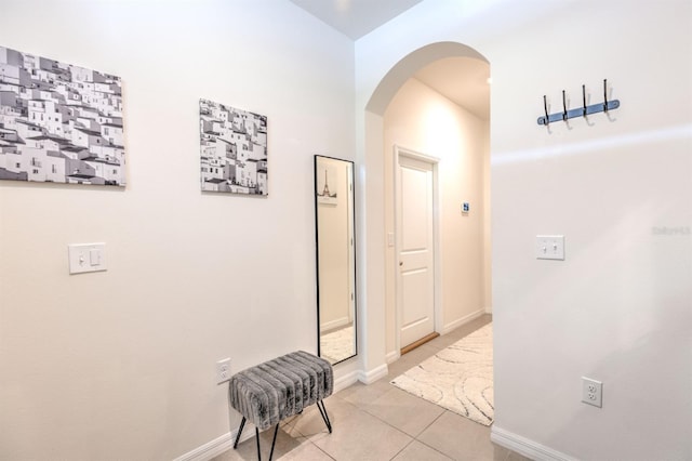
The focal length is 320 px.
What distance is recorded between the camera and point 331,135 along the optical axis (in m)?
2.31

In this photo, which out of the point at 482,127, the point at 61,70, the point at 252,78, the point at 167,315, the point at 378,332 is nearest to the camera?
the point at 61,70

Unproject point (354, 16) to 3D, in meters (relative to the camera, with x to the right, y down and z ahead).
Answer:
(0.06, -1.49, 2.20)

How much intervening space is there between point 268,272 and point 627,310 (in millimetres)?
1824

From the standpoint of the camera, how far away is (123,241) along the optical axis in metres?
1.44

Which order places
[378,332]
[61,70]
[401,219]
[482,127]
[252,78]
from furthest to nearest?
[482,127], [401,219], [378,332], [252,78], [61,70]

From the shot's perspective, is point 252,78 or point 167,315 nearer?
point 167,315

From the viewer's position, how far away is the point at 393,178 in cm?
290

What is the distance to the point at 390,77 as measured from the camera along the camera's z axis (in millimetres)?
2320

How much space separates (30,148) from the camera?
1.22 m

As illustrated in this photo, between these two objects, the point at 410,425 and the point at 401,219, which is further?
the point at 401,219

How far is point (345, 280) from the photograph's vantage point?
2.42 metres

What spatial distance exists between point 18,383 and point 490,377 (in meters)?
2.80

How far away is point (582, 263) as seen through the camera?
1526 millimetres

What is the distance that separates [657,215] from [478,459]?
57.0 inches

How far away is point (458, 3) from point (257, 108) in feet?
4.46

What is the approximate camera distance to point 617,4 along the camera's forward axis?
141 centimetres

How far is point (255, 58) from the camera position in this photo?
1.89 m

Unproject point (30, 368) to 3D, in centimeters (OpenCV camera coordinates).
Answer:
(-122, 54, 123)

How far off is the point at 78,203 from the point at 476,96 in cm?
369

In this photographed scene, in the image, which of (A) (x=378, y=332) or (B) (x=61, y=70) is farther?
(A) (x=378, y=332)

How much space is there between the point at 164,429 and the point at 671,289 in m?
2.38

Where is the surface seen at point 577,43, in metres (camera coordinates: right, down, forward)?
(1.11, -0.89, 1.52)
